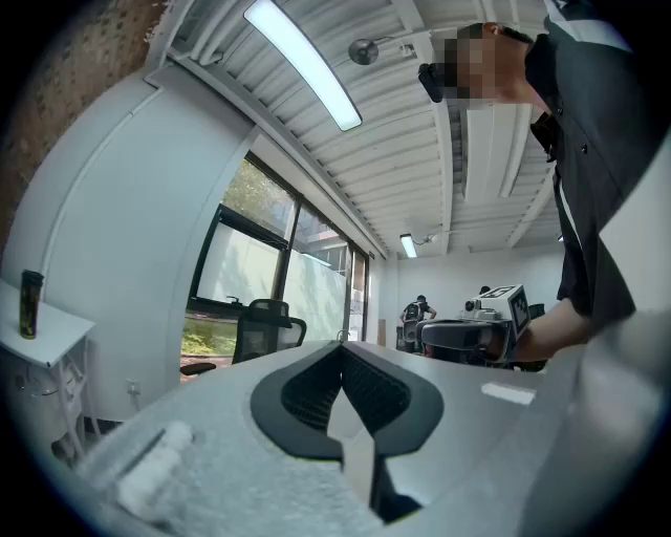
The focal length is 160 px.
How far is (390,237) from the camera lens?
11.972ft

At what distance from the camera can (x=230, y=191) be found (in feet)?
4.242

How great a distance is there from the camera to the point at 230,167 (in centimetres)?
103.4

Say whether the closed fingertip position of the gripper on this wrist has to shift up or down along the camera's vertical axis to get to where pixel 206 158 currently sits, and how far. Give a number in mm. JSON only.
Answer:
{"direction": "up", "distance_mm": 860}

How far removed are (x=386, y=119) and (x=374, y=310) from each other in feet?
10.899

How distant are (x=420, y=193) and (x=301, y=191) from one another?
1.896 meters

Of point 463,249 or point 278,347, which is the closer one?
point 278,347

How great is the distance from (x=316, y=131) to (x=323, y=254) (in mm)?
1698

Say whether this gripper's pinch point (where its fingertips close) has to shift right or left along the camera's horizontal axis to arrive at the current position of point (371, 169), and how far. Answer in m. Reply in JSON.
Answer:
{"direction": "right", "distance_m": 0.468}

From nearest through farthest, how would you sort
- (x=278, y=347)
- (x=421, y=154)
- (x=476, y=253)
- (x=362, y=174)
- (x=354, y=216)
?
(x=278, y=347), (x=421, y=154), (x=362, y=174), (x=354, y=216), (x=476, y=253)

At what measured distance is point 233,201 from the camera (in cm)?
132.5

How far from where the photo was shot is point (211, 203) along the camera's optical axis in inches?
36.42

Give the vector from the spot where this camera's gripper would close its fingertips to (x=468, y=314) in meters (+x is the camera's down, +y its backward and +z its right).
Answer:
(0.035, -0.112, 0.218)

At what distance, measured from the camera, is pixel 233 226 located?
1.327 metres

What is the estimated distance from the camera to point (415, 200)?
2.478 m

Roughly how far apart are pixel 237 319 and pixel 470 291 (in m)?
4.181

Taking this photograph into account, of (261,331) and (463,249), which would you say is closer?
(261,331)

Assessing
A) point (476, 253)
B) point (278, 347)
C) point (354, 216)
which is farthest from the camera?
point (476, 253)

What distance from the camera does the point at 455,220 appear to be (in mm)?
2669

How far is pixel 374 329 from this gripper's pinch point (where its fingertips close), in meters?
3.465

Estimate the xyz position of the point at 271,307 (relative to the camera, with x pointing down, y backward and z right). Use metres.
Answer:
(0.297, -0.988, -0.446)

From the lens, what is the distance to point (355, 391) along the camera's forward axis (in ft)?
0.273

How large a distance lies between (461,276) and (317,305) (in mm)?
3266

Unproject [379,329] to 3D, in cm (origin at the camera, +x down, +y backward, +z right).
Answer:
(142.2, -317.2, 87.7)

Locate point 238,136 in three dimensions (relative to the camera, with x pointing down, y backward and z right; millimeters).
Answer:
(-1175, -1087, -921)

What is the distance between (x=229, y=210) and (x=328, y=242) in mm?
1647

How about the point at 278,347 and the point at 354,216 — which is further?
the point at 354,216
